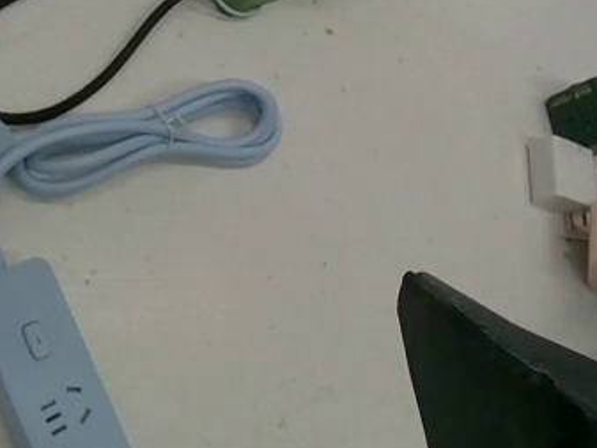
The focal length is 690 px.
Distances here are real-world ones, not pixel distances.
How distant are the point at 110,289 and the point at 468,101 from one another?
1.168ft

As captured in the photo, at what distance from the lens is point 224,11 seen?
470 millimetres

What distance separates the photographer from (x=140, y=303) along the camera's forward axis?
389mm

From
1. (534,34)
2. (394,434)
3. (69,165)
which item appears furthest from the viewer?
(534,34)

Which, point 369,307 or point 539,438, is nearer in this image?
point 539,438

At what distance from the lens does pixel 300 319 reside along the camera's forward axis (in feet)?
1.46

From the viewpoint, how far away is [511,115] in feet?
2.04

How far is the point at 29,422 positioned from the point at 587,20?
0.67m

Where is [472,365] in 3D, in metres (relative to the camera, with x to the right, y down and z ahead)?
(0.026, 0.021, 0.110)

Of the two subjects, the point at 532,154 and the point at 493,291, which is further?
the point at 532,154

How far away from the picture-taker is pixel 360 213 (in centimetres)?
49.6

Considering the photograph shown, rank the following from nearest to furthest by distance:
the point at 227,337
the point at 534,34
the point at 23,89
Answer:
1. the point at 23,89
2. the point at 227,337
3. the point at 534,34

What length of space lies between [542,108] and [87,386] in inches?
19.32

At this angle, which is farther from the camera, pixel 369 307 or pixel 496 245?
pixel 496 245

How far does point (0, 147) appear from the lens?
0.33 metres

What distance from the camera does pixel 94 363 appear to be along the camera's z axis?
0.37m

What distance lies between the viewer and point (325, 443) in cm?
43.5

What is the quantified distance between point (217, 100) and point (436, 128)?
0.710 ft

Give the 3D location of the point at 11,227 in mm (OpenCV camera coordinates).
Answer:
(-153, 2, 356)

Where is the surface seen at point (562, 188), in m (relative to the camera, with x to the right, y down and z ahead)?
(0.218, -0.031, 0.592)

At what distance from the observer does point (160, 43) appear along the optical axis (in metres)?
0.43

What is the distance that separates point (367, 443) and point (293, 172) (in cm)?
18.0

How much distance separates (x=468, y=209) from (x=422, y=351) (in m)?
0.44
